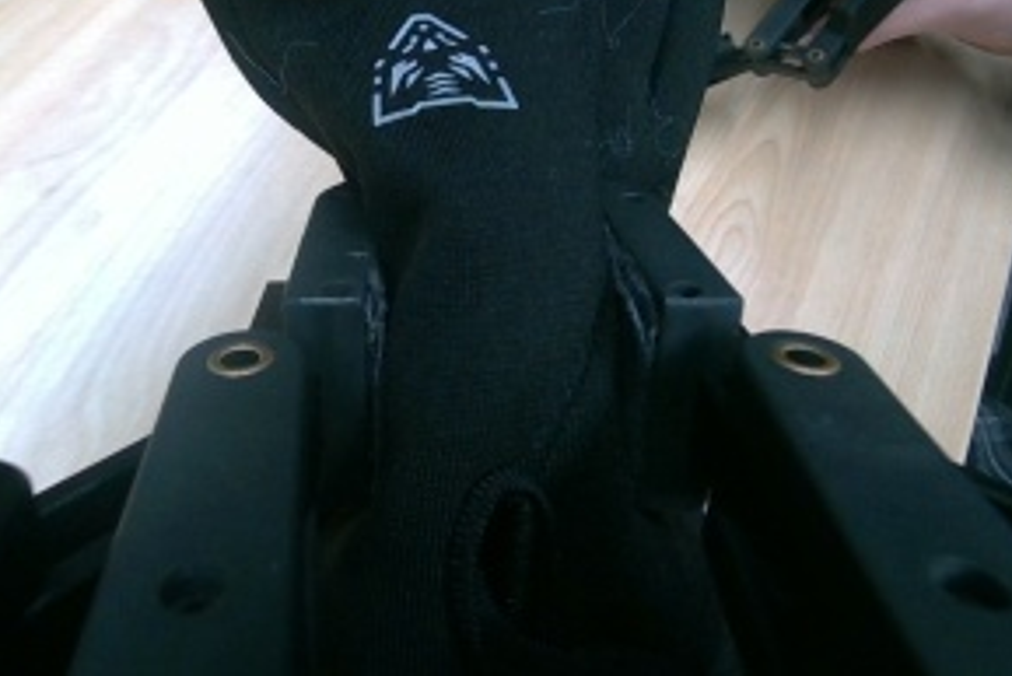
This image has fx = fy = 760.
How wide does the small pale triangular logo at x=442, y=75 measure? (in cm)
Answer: 1.5
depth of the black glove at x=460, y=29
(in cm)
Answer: 10.0
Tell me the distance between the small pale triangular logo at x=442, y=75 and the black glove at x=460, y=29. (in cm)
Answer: 0.7
